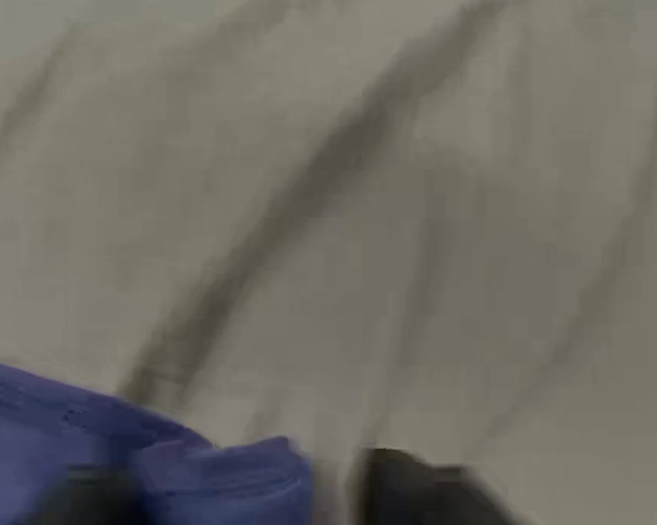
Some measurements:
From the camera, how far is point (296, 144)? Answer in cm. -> Approximately 14.1 centimeters
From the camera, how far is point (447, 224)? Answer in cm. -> Approximately 13.7 centimeters
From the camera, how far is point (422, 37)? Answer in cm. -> Approximately 17.5 centimeters
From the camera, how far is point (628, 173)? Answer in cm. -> Approximately 16.4 centimeters
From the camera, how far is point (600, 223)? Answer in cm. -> Approximately 14.9 centimeters
